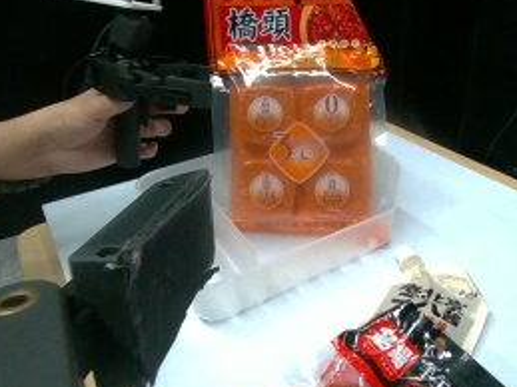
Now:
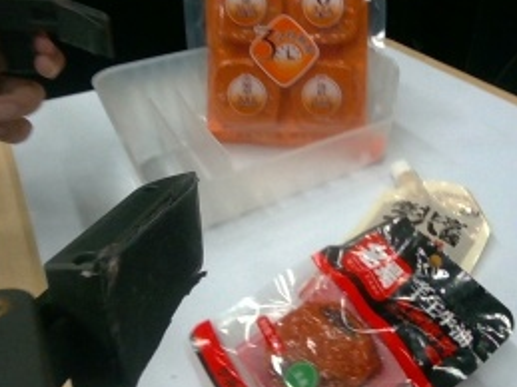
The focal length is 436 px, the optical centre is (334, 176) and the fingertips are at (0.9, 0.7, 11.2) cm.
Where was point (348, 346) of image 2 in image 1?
out of view
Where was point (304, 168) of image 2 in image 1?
[319, 256]
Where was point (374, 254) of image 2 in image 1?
[386, 337]
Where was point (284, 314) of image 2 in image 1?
out of view
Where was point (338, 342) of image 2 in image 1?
out of view
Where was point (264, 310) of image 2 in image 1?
out of view
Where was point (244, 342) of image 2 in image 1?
out of view
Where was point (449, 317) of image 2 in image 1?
out of view
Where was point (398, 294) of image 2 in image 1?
[408, 374]
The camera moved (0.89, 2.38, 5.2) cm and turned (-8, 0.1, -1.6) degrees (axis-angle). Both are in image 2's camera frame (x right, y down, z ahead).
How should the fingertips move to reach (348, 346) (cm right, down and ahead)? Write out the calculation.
In image 1: out of view, so can't triangulate
Depth ≈ 23.4 cm
Right of the camera = (x − centre x) × depth ÷ focal length = (348 − 334) × 23.4 ÷ 436 = 0.8 cm
Down from the camera = (y − centre y) × depth ÷ focal length = (346 − 176) × 23.4 ÷ 436 = 9.1 cm
From the fingertips = (right, down, depth) − fingertips = (0.8, 9.1, 23.4) − (0.9, 0.7, 11.2) = (-0.1, 8.4, 12.2) cm
Between the fingers? no
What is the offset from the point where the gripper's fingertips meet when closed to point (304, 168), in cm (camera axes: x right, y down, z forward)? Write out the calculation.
In image 1: (319, 256)
Lens distortion: small
Corrected for the turn = (319, 256) rotated by (8, -0.1, 1.6) degrees = (317, 194)
Parallax in y = 194 − 168 = 26 px
Pixels from centre = 194 − 176 = 18 px
Depth = (focal length × move down − pixels from centre × move ahead) ÷ parallax = (436 × 2.38 − 18 × 5.2) ÷ 26 = (1037.68 − 93.6) ÷ 26 = 944.08 ÷ 26 = 36.3 cm
Right of the camera = (x − centre x) × depth ÷ focal length = (304 − 334) × 36.3 ÷ 436 = -2.5 cm
Down from the camera = (y − centre y) × depth ÷ focal length = (168 − 176) × 36.3 ÷ 436 = -0.7 cm
From the fingertips = (right, down, depth) − fingertips = (-2.5, -0.7, 36.3) − (0.9, 0.7, 11.2) = (-3.4, -1.4, 25.1) cm
Between the fingers? no
